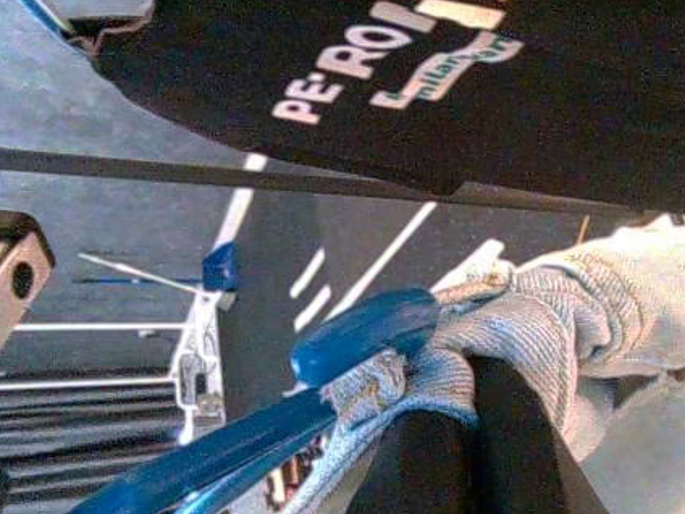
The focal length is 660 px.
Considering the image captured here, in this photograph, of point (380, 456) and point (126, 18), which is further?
point (126, 18)

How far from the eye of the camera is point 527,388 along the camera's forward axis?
0.269ft

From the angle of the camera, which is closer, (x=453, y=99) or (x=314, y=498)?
(x=314, y=498)

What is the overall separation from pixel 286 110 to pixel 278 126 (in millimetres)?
27

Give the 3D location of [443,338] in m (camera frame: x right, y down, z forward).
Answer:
(0.015, 0.012, 0.095)

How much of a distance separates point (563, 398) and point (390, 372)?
0.03 m

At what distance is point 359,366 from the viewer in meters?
0.09

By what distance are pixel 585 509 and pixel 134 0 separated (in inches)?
13.65

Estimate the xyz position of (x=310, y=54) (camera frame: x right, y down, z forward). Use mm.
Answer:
(-18, -123, 412)

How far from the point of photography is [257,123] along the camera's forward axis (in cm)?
50.2

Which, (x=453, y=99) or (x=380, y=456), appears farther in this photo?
(x=453, y=99)

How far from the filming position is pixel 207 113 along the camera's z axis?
0.49 meters

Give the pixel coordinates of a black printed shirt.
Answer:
(540, 58)

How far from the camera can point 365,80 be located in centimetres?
44.3

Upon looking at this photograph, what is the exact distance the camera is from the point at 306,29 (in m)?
0.39

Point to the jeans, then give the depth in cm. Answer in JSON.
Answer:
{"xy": [569, 333], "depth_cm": 10.3}

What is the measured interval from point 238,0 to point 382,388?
1.021ft

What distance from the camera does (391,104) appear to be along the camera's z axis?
0.47m

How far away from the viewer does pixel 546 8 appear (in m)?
0.34
